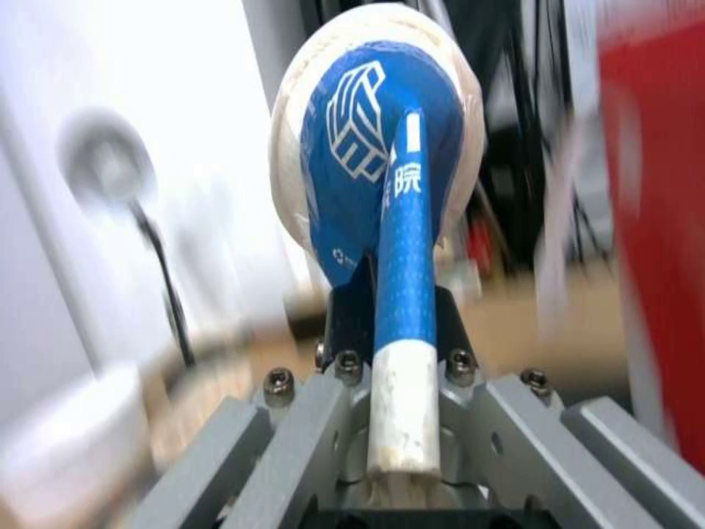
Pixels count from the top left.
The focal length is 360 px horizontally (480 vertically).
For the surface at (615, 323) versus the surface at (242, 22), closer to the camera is the surface at (615, 323).
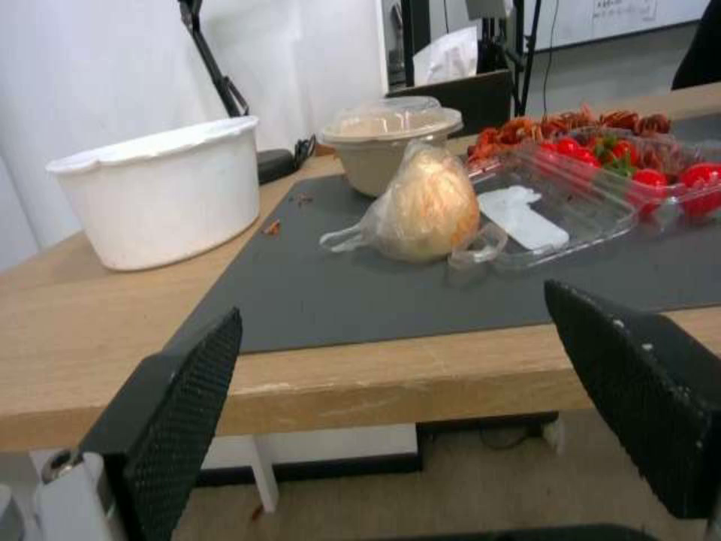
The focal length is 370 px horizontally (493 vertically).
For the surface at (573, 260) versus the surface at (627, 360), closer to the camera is the surface at (627, 360).
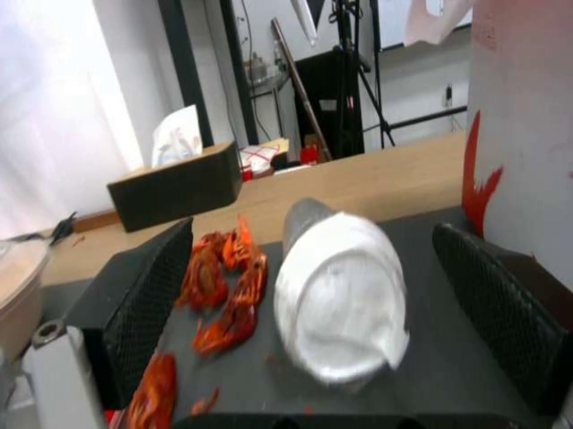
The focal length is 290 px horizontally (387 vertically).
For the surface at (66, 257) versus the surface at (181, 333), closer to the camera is the surface at (181, 333).
